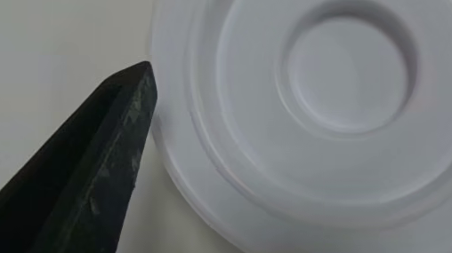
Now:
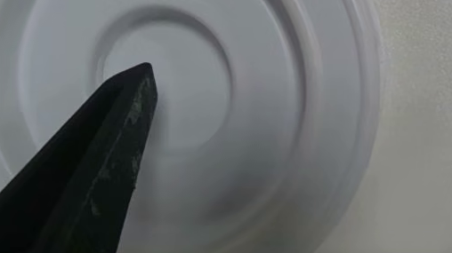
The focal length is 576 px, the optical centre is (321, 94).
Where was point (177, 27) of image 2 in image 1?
[358, 21]
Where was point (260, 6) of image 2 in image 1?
[446, 0]
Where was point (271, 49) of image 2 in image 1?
out of view
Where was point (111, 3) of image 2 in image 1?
out of view
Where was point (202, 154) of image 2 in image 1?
[381, 139]
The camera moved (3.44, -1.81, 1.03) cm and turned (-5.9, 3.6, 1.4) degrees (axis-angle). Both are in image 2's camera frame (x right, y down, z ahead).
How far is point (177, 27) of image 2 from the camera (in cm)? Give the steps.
Match in image 1: (358, 21)
Lens distortion: small
With the camera's turn undone = (358, 21) rotated by (5.9, -3.6, -1.4) degrees = (320, -41)
Parallax in x = 320 - 177 = 143 px
Pixels from centre = 320 - 321 = -1 px
Depth = (focal length * move right - pixels from centre * move ahead) / parallax = (576 * 3.44 - (-1) * 1.03) / 143 = (1981.44 - (-1.03)) / 143 = 1982.47 / 143 = 13.9 cm
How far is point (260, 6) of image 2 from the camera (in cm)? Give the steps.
Match in image 1: (446, 0)
Lens distortion: small
With the camera's turn undone = (446, 0) rotated by (5.9, -3.6, -1.4) degrees = (408, -63)
Parallax in x = 408 - 260 = 148 px
Pixels from centre = 408 - 321 = 87 px
Depth = (focal length * move right - pixels from centre * move ahead) / parallax = (576 * 3.44 - 87 * 1.03) / 148 = (1981.44 - 89.61) / 148 = 1891.83 / 148 = 12.8 cm
